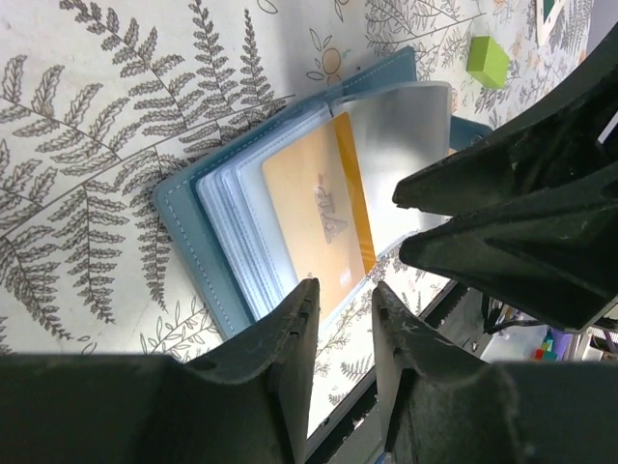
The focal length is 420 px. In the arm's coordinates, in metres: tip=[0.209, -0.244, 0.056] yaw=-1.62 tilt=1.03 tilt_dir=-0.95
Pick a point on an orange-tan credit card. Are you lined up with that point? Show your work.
Orange-tan credit card: at (315, 208)
Where the gripper would land if it went straight down: (280, 267)
Error right in the image: about 0.020 m
Error up in the image: about 0.021 m
Image right, in the arm's axes = (cos(yaw), sin(yaw)) = (cos(-1.62), sin(-1.62)) = (-0.049, -0.999)
Image up, in the arm's axes = (-sin(yaw), cos(yaw)) = (0.999, -0.049)
Move = error right * image right + error up * image up = 0.020 * (-0.049, -0.999) + 0.021 * (0.999, -0.049) = (0.020, -0.021) m
Target = tip + move = (0.209, -0.244) + (0.020, -0.021) = (0.229, -0.265) m
Distance to move = sqrt(0.020^2 + (-0.021)^2) = 0.029 m
Lined up (within 0.02 m)? 0.029 >= 0.02, so no
